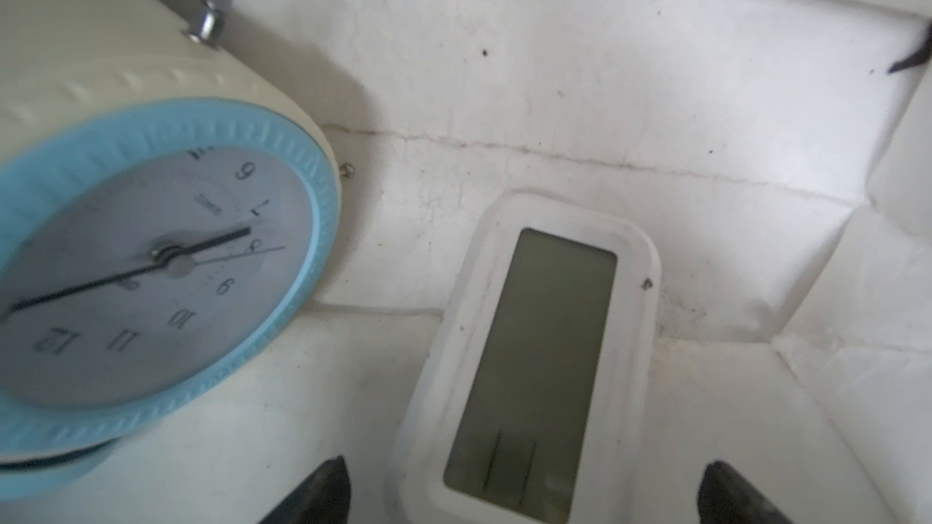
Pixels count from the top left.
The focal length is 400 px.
- The digital display closer than 3.8 cm to the fingertips? True or false?
- True
